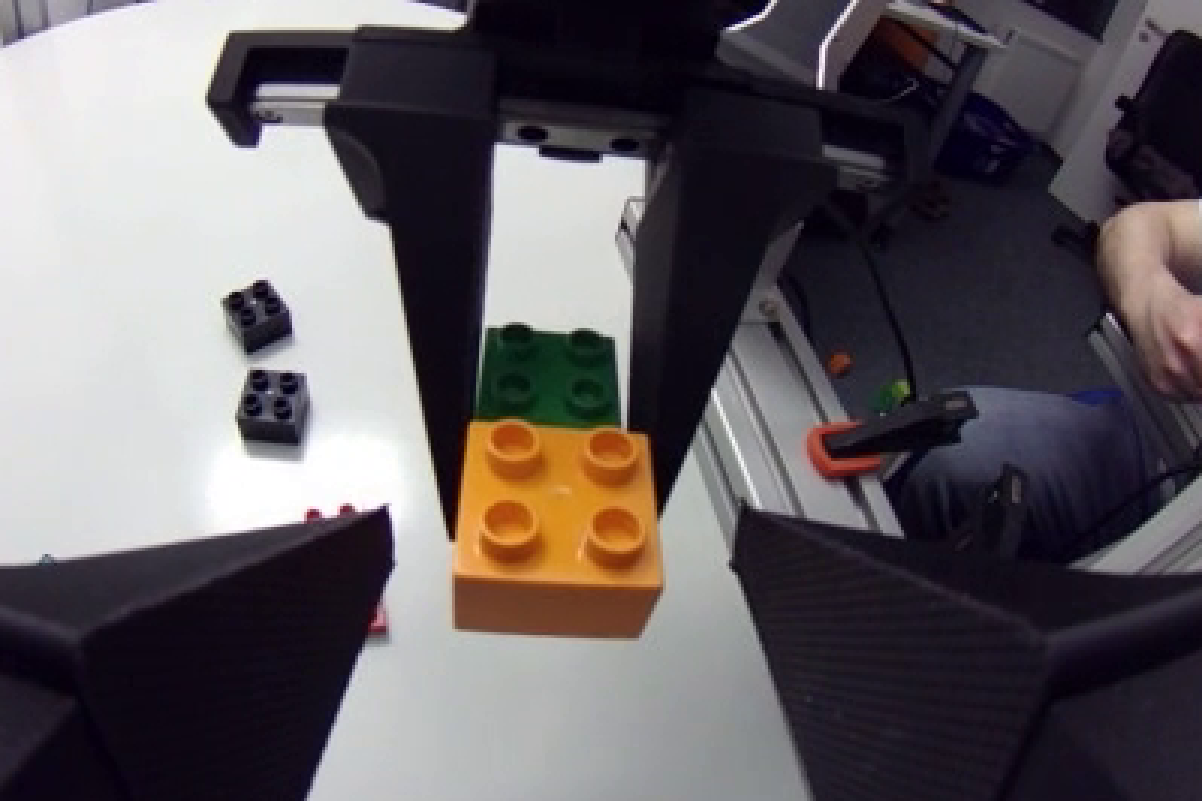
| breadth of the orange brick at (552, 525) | 33 mm |
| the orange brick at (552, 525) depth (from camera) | 111 mm |
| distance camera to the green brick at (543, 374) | 137 mm |
